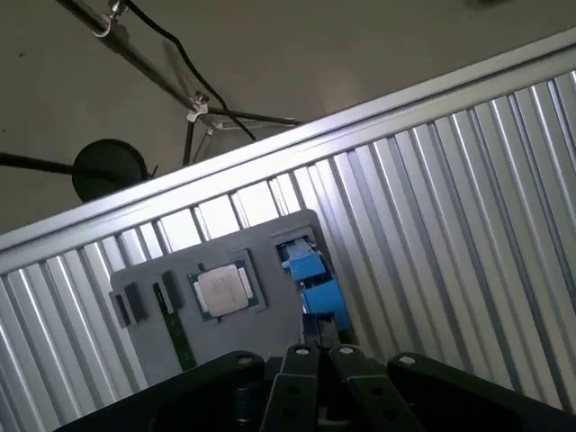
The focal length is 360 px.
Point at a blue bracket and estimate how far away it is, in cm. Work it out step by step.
Position in the image: (320, 296)
Edges: (300, 294), (335, 276)
Size in pixels = √((335 − 300)² + (294 − 276)²) = 39 px
True size ≈ 2.1 cm
Depth = focal length × true size ÷ size in pixels = 360 × 2.1 ÷ 39 = 19.4 cm
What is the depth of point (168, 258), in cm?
33.6
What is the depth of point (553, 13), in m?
1.067
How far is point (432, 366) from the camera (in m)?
0.103
